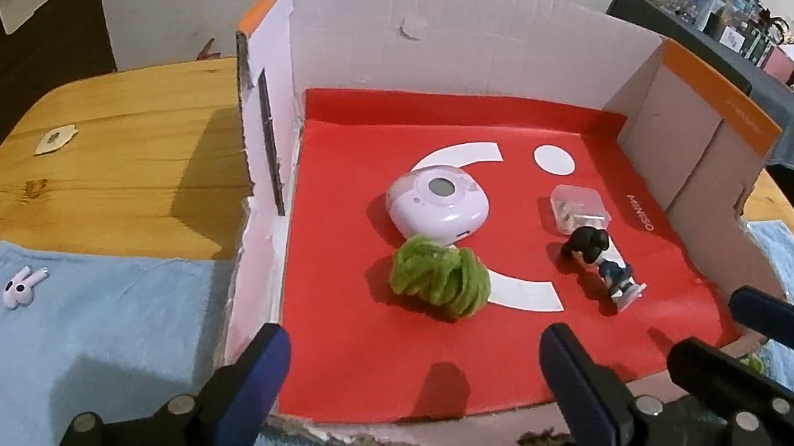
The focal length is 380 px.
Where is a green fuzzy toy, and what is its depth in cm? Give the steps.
Pixel: (439, 281)
Edge pixels: (395, 255), (489, 296)
Span in the image = √((489 − 395)² + (296 − 255)²) = 103 px
Physical span ≈ 4.4 cm
Distance from the camera = focal length × physical span ÷ span in the image = 380 × 4.4 ÷ 103 = 16.2 cm
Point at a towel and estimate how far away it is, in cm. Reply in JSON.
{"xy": [103, 324], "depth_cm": 14.1}
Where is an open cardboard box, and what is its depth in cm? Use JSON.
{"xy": [476, 33], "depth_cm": 22.6}
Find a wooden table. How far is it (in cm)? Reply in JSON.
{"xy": [103, 144], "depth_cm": 23.5}
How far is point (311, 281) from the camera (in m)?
0.18
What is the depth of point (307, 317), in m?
0.16
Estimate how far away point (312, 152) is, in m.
0.24
